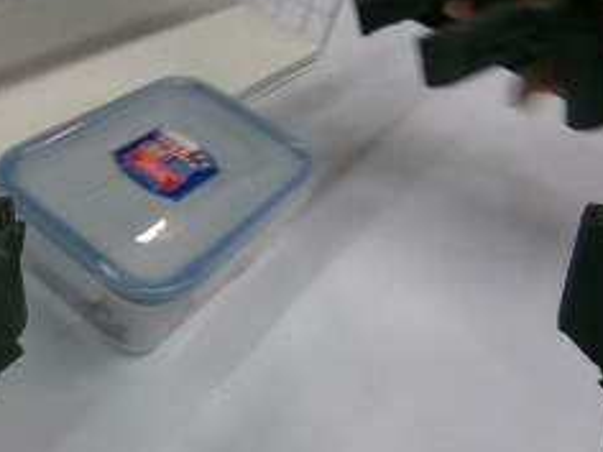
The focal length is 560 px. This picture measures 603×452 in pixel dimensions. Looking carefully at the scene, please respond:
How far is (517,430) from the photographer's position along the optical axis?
256 millimetres

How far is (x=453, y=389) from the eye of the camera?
0.260 meters

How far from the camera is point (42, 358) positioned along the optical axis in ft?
0.671

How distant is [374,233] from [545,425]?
120 millimetres

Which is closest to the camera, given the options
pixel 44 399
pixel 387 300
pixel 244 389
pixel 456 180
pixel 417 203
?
pixel 44 399

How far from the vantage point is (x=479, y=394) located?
262 millimetres

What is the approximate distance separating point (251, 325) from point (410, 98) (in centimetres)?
26.2

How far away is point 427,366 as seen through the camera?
0.264 metres

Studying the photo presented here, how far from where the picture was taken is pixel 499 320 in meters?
0.299

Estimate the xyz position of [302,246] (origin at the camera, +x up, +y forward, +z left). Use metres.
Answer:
(-0.010, 0.291, 0.000)

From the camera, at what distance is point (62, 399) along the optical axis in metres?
0.197

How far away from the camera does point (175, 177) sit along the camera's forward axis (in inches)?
8.73

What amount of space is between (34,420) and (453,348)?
18.8 cm

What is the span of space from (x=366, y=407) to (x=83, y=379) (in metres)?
0.116

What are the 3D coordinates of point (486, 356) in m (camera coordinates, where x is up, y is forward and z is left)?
(-0.062, 0.280, -0.088)

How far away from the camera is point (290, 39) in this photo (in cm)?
41.5

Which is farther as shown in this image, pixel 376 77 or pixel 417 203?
pixel 376 77

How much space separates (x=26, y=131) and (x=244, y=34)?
19.1 centimetres

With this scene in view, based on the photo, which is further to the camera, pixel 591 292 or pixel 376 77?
pixel 376 77

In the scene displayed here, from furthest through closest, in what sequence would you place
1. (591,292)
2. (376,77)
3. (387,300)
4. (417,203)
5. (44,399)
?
(376,77) → (417,203) → (387,300) → (44,399) → (591,292)

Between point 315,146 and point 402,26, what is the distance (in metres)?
0.242

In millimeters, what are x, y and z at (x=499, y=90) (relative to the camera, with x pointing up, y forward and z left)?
(118, 497, -170)

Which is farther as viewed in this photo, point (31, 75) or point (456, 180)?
point (456, 180)
